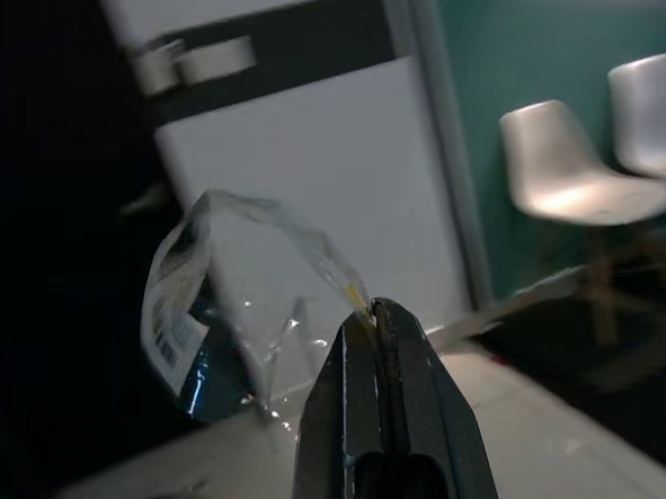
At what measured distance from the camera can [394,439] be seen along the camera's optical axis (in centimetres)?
6.9

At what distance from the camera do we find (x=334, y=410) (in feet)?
0.238

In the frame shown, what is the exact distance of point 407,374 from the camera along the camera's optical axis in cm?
7.7

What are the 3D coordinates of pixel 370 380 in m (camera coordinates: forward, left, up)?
(0.078, -0.006, -0.022)

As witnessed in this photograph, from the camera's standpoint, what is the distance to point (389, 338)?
8.6cm

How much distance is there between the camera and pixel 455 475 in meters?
0.063

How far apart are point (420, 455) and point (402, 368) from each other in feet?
0.054

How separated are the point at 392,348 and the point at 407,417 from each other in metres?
0.016

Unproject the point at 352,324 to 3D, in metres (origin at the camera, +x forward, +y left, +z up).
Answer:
(0.093, -0.004, -0.015)

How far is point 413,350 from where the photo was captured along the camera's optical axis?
0.084 metres

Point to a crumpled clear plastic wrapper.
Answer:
(218, 314)

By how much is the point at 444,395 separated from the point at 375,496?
20 mm

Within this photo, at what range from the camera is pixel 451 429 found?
69 mm

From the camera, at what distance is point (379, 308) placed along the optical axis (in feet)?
0.318
